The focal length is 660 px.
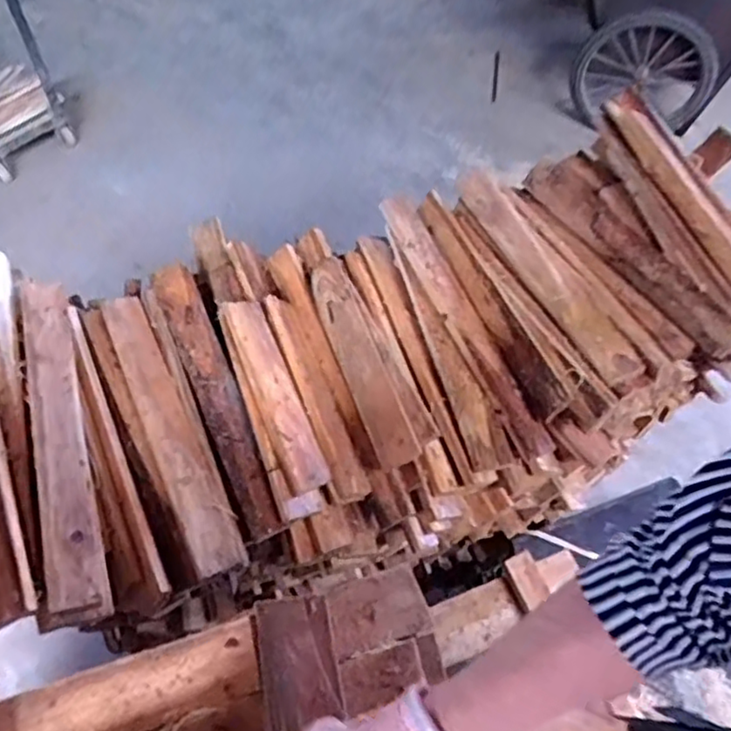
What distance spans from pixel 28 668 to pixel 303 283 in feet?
5.899

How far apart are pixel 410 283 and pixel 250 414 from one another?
38.1 cm

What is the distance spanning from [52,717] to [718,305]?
1047mm

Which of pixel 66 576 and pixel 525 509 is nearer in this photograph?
pixel 66 576

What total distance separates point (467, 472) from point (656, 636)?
2.184 feet

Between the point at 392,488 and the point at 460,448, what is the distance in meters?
0.125

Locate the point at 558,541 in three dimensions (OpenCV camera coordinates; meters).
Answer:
(0.467, 0.425, 1.586)

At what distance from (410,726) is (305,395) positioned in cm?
70.5

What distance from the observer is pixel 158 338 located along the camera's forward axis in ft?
3.585

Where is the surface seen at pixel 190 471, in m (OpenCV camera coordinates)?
(-0.254, 0.154, 0.954)

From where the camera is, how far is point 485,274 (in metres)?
1.177

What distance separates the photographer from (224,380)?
1048 mm

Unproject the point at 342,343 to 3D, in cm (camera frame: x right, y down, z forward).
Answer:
(-3.8, -3.7, 108.2)

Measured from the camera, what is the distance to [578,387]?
39.14 inches

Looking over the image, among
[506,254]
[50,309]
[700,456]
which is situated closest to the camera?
[50,309]

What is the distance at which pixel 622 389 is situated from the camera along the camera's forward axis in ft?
3.230

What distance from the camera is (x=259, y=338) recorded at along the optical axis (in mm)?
1051

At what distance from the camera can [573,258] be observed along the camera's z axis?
114.5 cm

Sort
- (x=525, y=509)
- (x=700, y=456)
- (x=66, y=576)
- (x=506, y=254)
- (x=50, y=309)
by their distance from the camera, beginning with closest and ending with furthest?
(x=66, y=576) < (x=50, y=309) < (x=506, y=254) < (x=525, y=509) < (x=700, y=456)

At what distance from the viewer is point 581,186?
4.246 ft

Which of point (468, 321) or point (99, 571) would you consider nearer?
point (99, 571)

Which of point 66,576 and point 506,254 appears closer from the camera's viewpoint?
point 66,576

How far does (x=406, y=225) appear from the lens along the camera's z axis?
1.219 metres
